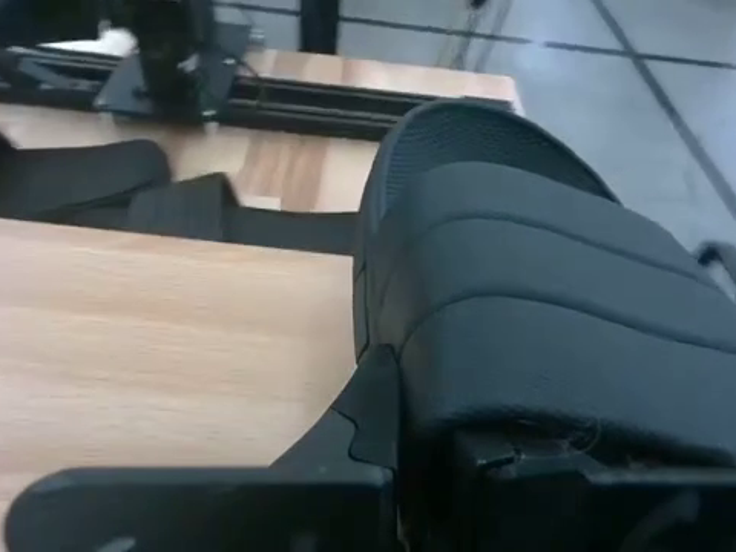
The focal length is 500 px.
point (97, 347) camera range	0.190 m
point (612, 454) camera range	0.081 m
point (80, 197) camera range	0.407 m
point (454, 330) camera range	0.091 m
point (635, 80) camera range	2.641 m
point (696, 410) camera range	0.091 m
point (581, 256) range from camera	0.115 m
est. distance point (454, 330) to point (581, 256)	0.043 m
